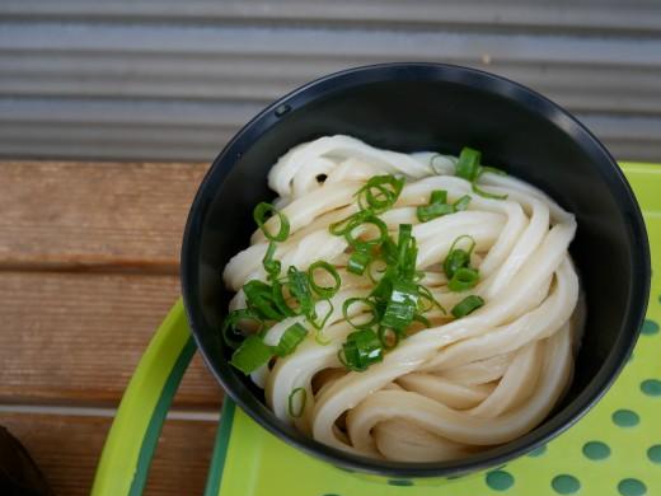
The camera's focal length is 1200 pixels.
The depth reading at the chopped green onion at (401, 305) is 367 mm.
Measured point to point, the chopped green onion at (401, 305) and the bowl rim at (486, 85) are 79 mm apart.
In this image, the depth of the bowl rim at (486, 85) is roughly 389 mm.
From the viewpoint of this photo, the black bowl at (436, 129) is 412 mm away.
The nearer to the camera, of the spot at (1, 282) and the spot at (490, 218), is the spot at (490, 218).
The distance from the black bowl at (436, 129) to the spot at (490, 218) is 40 mm.
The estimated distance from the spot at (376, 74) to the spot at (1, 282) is 195 mm.
